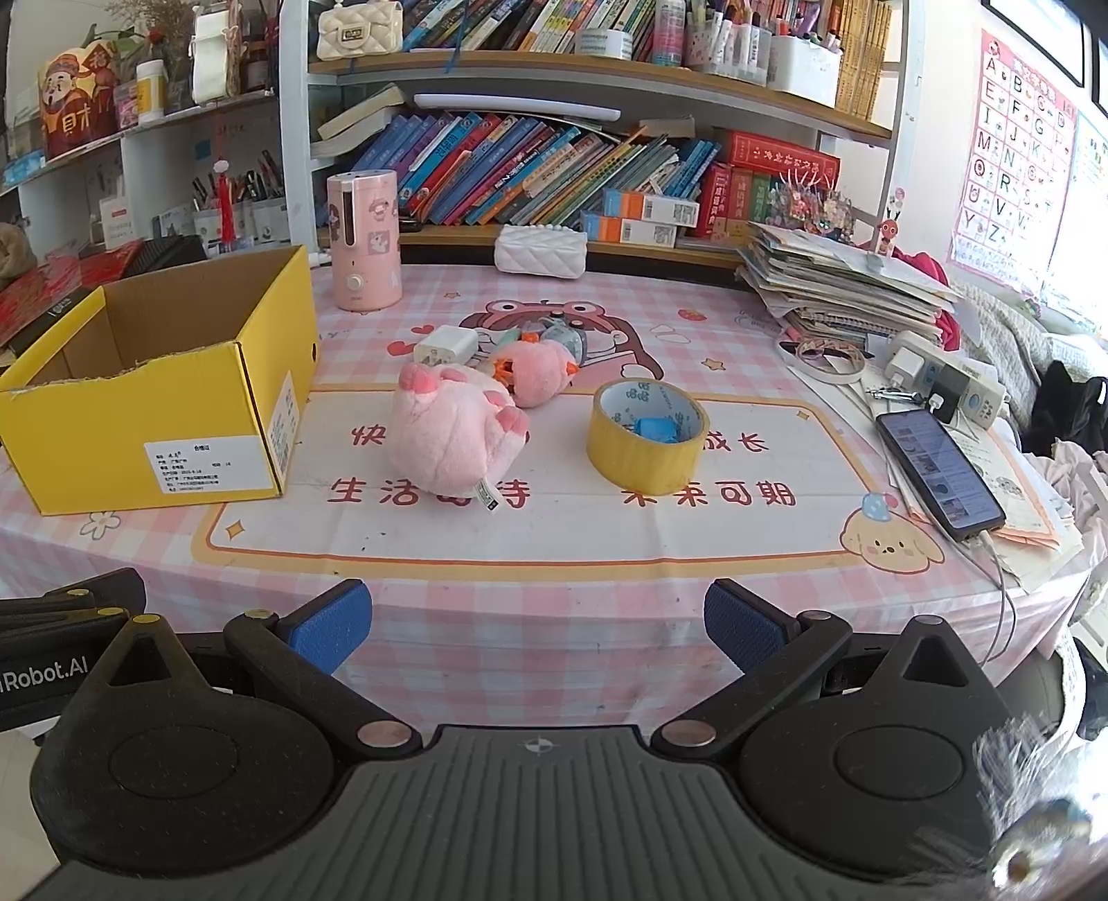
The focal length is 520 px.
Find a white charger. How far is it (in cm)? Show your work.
Position in the image: (447, 346)
Endpoints: (415, 345), (478, 345)
Size in pixels = 478 - 415 = 63 px
Actual size ~ 5.9 cm
Distance from the camera = focal length * actual size / size in pixels = 520 * 5.9 / 63 = 48.7 cm
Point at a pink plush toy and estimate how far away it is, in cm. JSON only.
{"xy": [450, 436], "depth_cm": 29.2}
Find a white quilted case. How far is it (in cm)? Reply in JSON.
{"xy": [540, 251], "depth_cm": 65.0}
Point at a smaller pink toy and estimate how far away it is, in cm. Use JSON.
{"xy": [540, 378], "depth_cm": 40.2}
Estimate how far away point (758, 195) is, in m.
0.771
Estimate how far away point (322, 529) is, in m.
0.304
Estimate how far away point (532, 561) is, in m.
0.299
